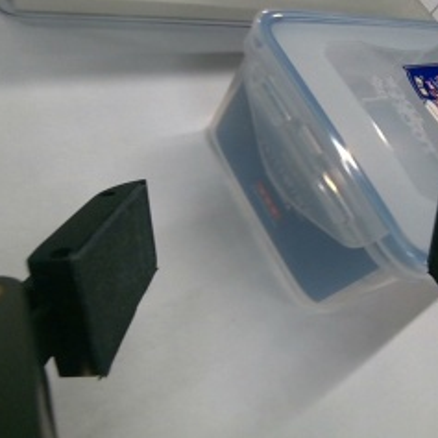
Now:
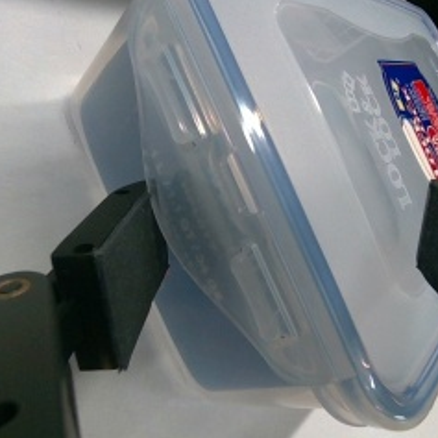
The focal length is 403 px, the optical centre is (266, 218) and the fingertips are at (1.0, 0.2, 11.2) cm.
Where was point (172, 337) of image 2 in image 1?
[282, 258]
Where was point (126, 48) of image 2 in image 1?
[242, 86]
